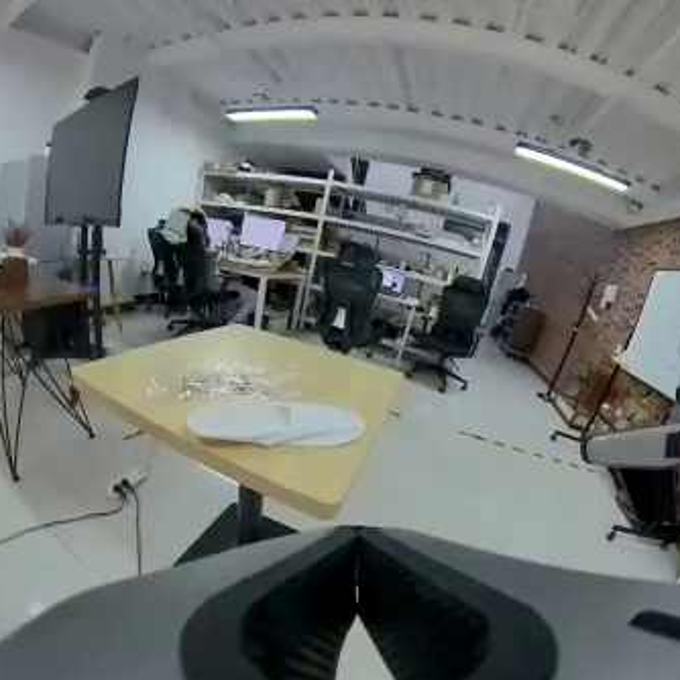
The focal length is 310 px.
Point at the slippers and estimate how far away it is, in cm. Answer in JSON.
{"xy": [275, 420], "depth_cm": 48.7}
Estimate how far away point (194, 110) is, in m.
2.882
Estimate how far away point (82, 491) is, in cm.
100.0
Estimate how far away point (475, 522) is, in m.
1.411
